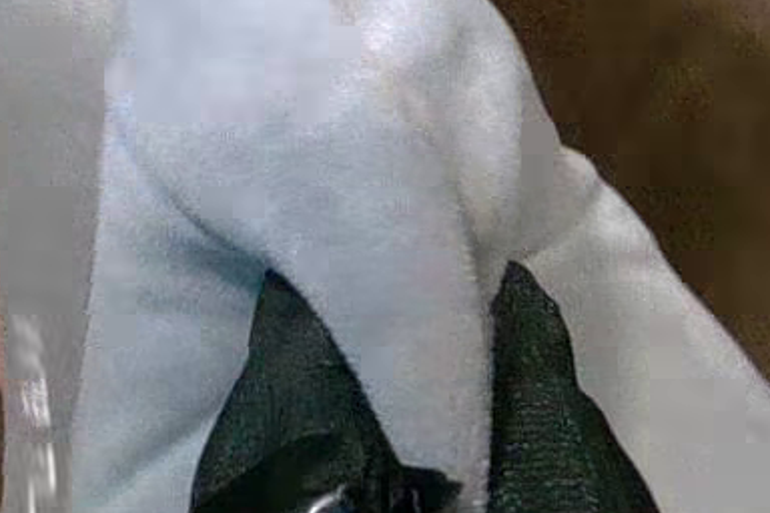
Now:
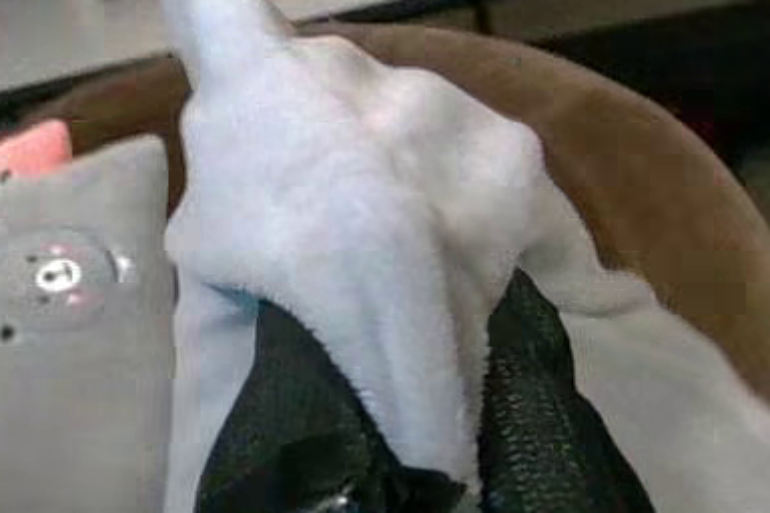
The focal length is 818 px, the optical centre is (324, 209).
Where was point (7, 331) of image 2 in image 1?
hidden
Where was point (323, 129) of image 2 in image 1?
moved
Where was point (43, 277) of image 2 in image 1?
hidden
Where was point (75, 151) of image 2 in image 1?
out of view
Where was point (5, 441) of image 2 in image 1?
hidden
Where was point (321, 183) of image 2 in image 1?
moved
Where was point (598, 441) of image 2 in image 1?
on the gripper
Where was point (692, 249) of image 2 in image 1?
out of view
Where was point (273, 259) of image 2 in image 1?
moved
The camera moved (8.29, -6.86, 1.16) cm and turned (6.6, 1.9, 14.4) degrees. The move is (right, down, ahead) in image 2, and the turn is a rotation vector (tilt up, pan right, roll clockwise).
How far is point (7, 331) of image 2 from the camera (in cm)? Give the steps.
Match in image 1: hidden, so can't triangulate
Depth by eye ≈ 48.3 cm
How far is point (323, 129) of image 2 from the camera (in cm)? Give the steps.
Match in image 1: it moved, so can't triangulate
Depth by eye ≈ 8.3 cm
